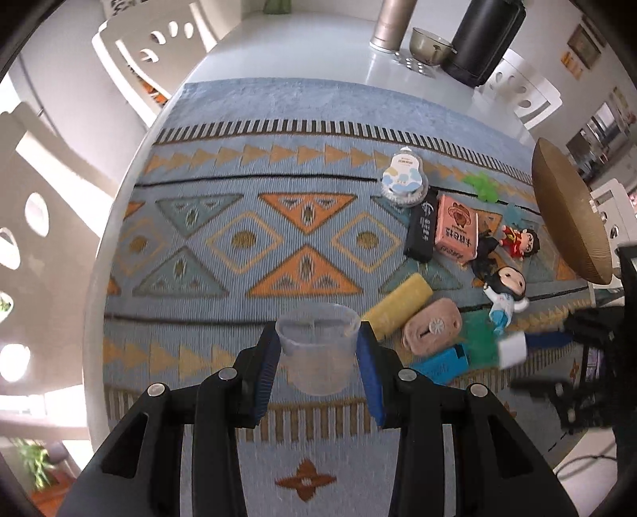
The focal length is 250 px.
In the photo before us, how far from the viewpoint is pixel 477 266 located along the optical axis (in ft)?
0.621

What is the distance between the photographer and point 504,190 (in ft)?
0.826

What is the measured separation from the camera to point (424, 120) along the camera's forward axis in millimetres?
271

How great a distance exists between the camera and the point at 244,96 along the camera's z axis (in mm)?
244

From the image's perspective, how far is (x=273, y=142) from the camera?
21.9 centimetres

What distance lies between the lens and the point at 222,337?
6.14 inches

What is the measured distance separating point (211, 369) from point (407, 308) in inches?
5.75

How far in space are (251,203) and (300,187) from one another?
0.148 ft

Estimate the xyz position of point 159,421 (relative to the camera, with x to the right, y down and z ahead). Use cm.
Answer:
(-4.4, 4.5, 4.9)

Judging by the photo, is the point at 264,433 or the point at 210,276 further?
the point at 210,276

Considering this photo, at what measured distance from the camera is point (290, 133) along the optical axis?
226mm

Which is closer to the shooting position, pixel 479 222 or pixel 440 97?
pixel 479 222

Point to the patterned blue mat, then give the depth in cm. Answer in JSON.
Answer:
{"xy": [239, 238], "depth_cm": 18.2}

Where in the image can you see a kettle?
[484, 39]

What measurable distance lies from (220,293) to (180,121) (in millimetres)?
218

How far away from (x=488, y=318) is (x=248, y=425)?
22.1cm

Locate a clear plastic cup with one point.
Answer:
(317, 347)

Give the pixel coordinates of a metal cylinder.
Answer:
(389, 26)

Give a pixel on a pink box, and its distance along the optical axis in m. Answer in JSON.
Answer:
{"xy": [457, 228], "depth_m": 0.190}

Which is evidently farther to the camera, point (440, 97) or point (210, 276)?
point (440, 97)

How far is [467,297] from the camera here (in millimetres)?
190

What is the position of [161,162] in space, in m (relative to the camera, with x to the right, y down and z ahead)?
(-0.158, -0.106, 0.198)

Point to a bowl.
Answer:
(431, 46)
